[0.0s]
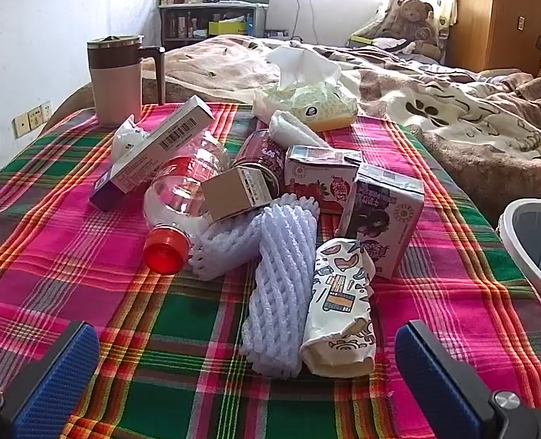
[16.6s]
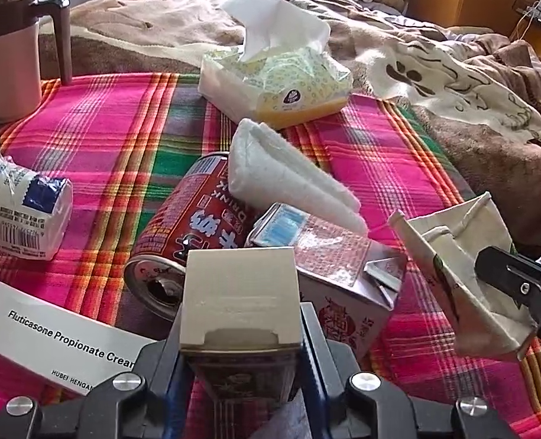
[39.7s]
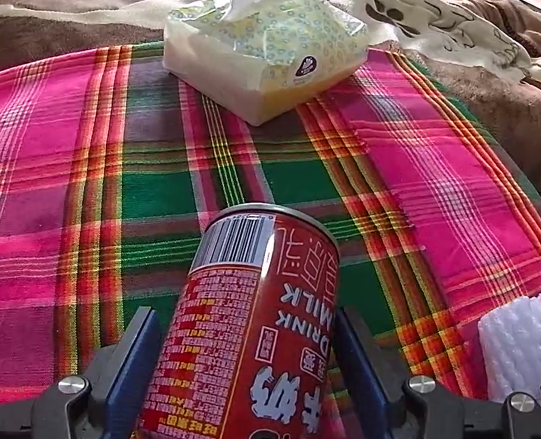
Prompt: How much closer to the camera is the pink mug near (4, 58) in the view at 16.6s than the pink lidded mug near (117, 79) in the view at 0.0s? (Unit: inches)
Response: 8.6 in

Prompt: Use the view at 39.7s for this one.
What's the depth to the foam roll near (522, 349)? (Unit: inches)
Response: Approx. 4.7 in

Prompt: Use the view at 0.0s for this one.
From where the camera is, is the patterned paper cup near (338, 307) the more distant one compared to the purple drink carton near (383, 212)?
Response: No

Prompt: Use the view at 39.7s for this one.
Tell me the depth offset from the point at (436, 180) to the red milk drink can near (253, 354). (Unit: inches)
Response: Approx. -5.0 in

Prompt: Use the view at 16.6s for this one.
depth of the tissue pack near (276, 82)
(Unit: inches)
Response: Approx. 12.0 in

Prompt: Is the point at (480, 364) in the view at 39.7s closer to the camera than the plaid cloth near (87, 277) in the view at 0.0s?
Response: Yes

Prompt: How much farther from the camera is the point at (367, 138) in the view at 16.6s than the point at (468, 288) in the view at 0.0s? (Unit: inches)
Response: 3.7 in

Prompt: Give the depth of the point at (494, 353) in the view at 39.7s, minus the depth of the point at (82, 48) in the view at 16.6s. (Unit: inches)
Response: -14.8 in

